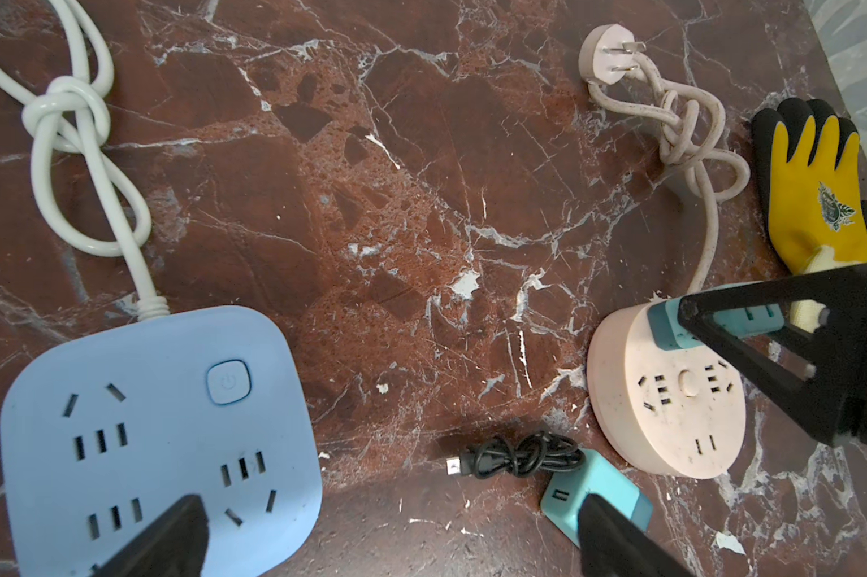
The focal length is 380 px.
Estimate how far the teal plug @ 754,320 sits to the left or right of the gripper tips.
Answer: 194 mm to the right
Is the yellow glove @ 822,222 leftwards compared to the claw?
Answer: No
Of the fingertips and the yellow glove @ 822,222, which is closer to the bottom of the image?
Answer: The fingertips
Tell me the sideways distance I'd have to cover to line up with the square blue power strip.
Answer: 108 mm to the right
